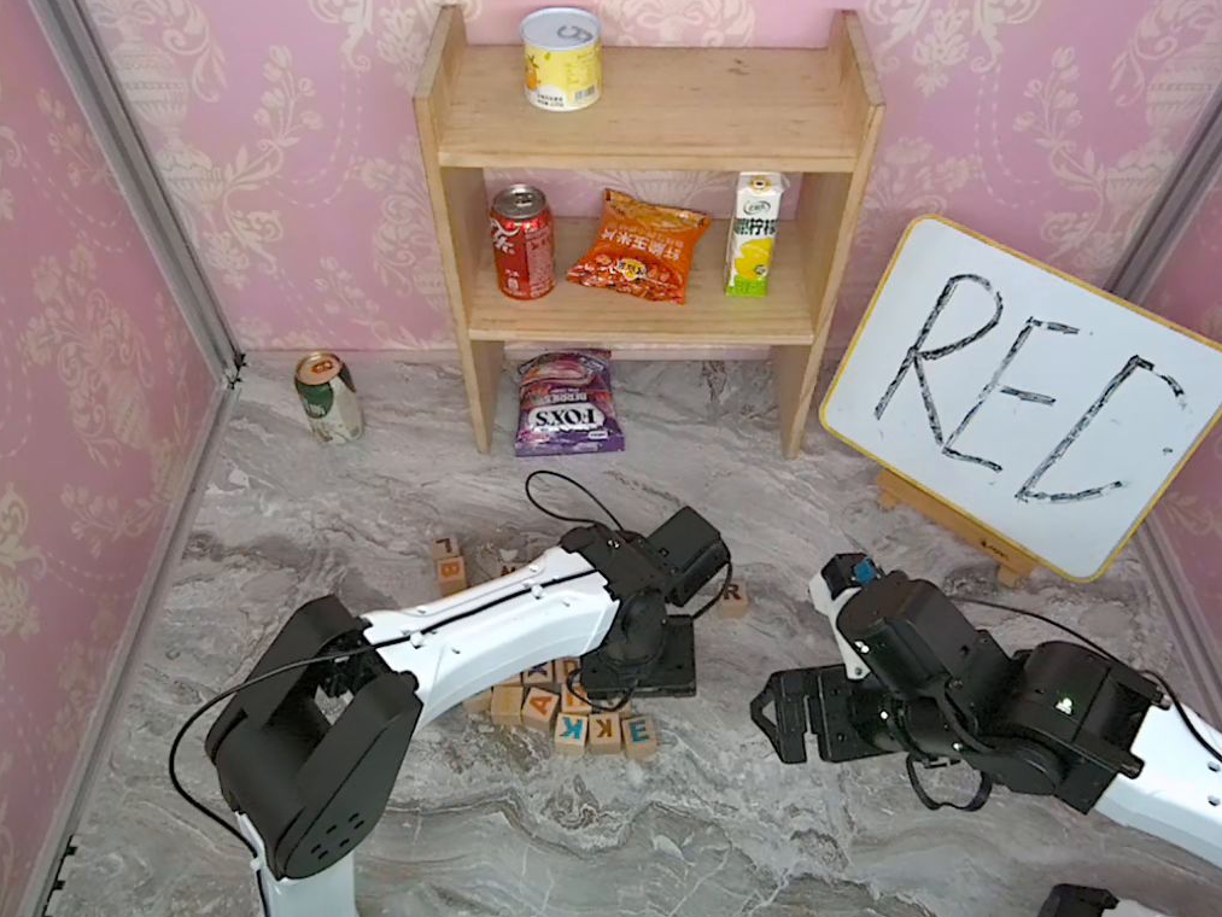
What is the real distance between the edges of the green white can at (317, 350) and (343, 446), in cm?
12.1
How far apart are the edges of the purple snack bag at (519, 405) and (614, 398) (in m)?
0.123
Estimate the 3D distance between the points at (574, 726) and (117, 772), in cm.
45.1
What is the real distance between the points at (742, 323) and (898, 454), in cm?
24.0
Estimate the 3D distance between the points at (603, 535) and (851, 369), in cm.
50.5
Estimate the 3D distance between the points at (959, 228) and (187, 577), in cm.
93.0
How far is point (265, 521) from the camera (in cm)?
106.6
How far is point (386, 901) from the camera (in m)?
0.807
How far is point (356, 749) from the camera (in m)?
0.459
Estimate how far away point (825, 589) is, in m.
0.698
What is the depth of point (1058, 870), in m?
0.816
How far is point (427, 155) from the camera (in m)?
0.794
